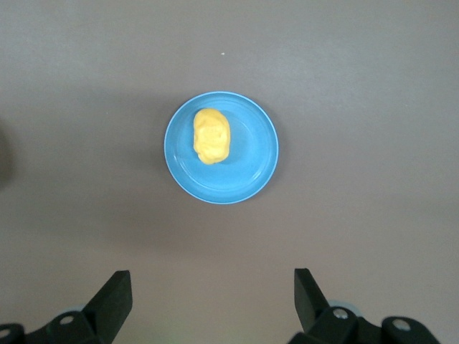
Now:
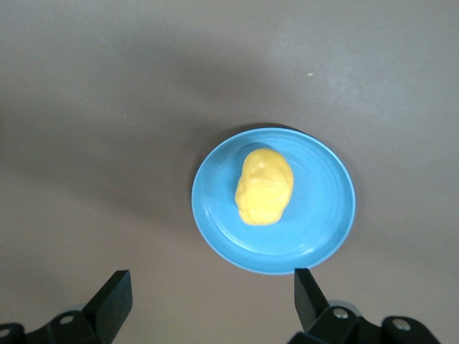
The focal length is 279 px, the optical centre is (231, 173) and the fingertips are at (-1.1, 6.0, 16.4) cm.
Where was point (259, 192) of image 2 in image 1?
[206, 136]
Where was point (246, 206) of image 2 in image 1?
[201, 149]
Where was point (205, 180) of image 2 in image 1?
[172, 143]
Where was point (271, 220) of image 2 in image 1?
[221, 155]
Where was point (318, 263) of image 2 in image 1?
[265, 184]
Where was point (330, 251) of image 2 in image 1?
[270, 172]
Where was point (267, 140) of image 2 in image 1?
[207, 104]
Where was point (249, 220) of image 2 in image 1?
[206, 159]
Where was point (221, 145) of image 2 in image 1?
[177, 114]
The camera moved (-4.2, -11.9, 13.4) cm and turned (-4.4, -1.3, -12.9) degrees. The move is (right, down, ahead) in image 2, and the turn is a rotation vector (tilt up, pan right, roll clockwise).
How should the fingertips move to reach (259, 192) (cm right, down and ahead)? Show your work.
Match in image 1: (206, 136)
Lens distortion: small
Corrected for the turn = (206, 136) rotated by (4.4, 1.3, 12.9) degrees = (223, 110)
Parallax in y = 110 - 192 = -82 px
Pixels from centre = 110 - 173 = -63 px
Depth = (focal length * move down - pixels from centre * move ahead) / parallax = (279 * (-11.9) - (-63) * 13.4) / (-82) = (-3320.1 - (-844.2)) / (-82) = -2475.9 / (-82) = 30.2 cm
Right of the camera = (x - centre x) * depth / focal length = (259 - 231) * 30.2 / 279 = 3.0 cm
Down from the camera = (y - centre y) * depth / focal length = (192 - 173) * 30.2 / 279 = 2.1 cm
From the fingertips = (right, down, depth) - fingertips = (3.0, 2.1, 30.2) - (-1.1, 6.0, 16.4) = (4.1, -3.9, 13.8) cm
Between the fingers? no
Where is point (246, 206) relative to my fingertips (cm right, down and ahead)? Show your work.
Match in image 1: (201, 149)
Lens distortion: small
Corrected for the turn = (201, 149) rotated by (4.4, 1.3, 12.9) degrees = (216, 122)
Parallax in y = 122 - 206 = -84 px
Pixels from centre = 122 - 173 = -51 px
Depth = (focal length * move down - pixels from centre * move ahead) / parallax = (279 * (-11.9) - (-51) * 13.4) / (-84) = (-3320.1 - (-683.4)) / (-84) = -2636.7 / (-84) = 31.4 cm
Right of the camera = (x - centre x) * depth / focal length = (246 - 231) * 31.4 / 279 = 1.7 cm
Down from the camera = (y - centre y) * depth / focal length = (206 - 173) * 31.4 / 279 = 3.7 cm
From the fingertips = (right, down, depth) - fingertips = (1.7, 3.7, 31.4) - (-1.1, 6.0, 16.4) = (2.8, -2.3, 15.0) cm
Between the fingers? no
